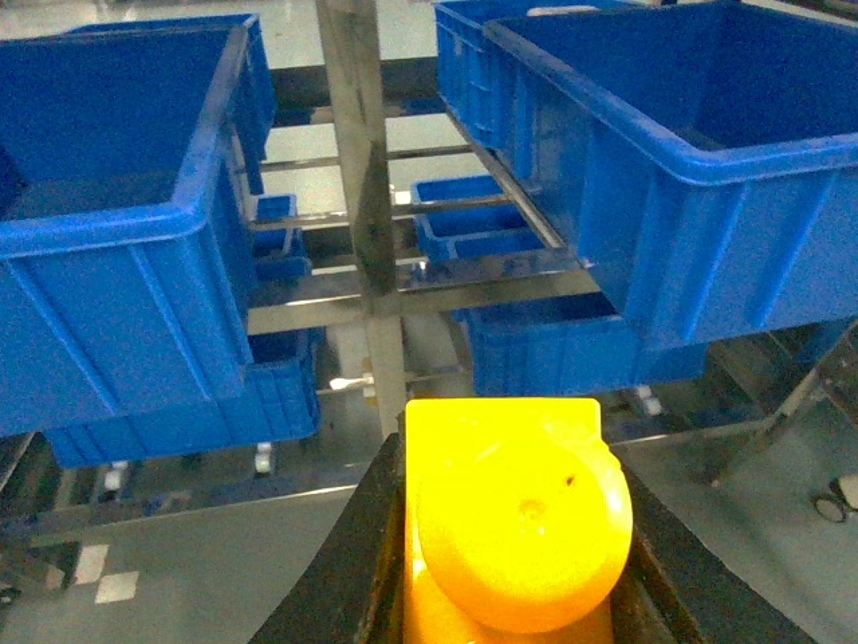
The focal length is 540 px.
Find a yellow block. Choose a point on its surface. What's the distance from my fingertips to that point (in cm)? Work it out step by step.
Where the fingertips would meet: pixel (492, 455), depth ≈ 10.0 cm
Yellow block: pixel (516, 523), depth ≈ 6.8 cm
Ahead = object depth - fingertip depth = 6.8 - 10.0 = -3.2 cm
Right of the fingertips ≈ 0.0 cm
Down from the fingertips ≈ 0.1 cm
Total distance = sqrt(ahead^2 + right^2 + down^2) = sqrt((-3.2)^2 + 0.0^2 + 0.1^2) = 3.2 cm
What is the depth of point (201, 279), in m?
0.347
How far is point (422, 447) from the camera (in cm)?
7.8
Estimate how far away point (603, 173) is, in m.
0.457
